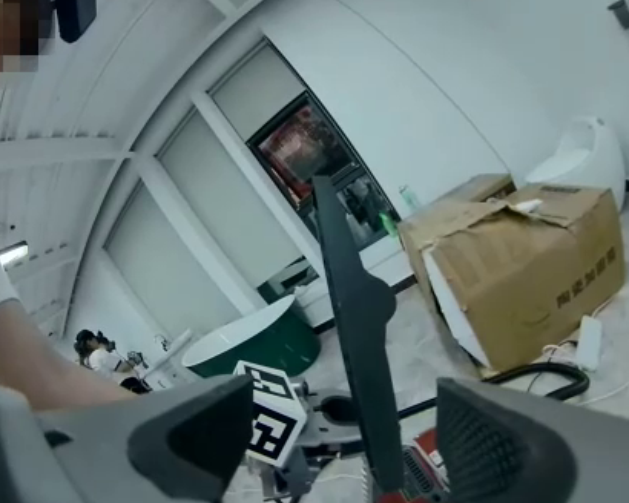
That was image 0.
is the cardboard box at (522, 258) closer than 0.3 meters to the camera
no
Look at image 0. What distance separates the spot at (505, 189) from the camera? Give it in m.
1.01 meters
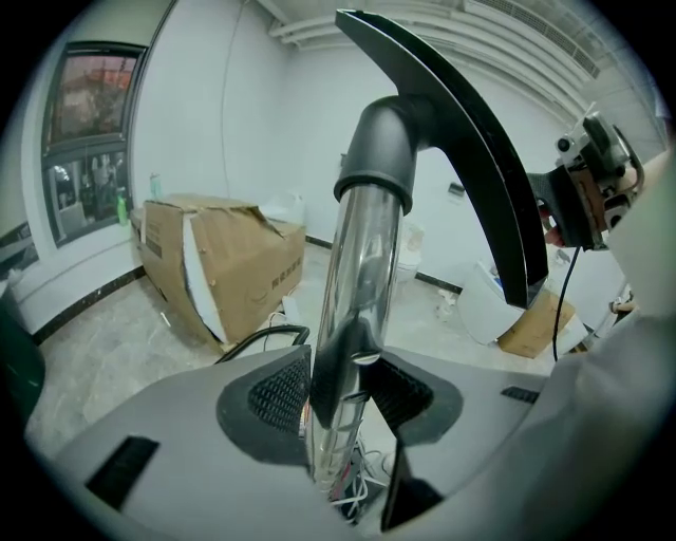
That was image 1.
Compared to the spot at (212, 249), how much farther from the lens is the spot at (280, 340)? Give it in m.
0.34 meters
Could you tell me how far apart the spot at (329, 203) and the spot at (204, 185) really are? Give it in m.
1.27 meters
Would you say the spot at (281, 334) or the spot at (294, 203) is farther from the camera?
the spot at (294, 203)
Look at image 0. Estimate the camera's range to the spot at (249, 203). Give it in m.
2.12 meters
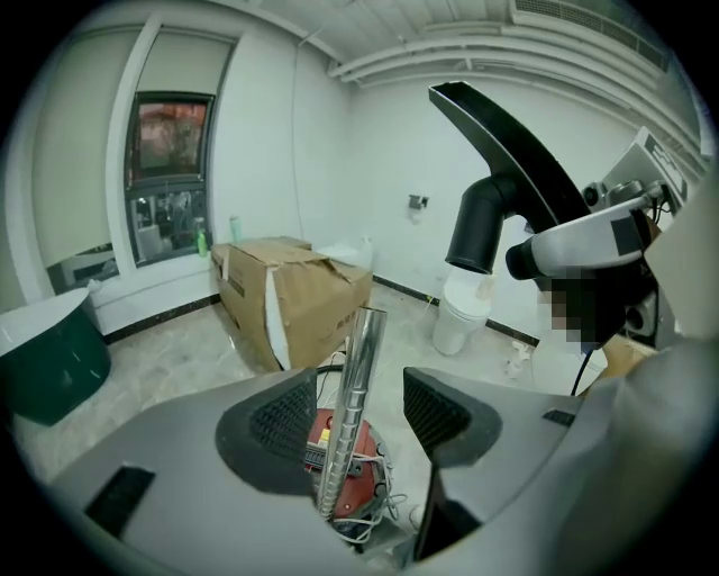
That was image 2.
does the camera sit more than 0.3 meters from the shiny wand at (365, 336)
no
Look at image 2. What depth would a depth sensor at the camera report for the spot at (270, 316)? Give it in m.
0.60 meters
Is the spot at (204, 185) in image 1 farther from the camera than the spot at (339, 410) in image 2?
yes
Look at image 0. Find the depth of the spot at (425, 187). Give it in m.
1.56 meters
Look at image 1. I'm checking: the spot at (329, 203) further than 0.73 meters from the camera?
yes
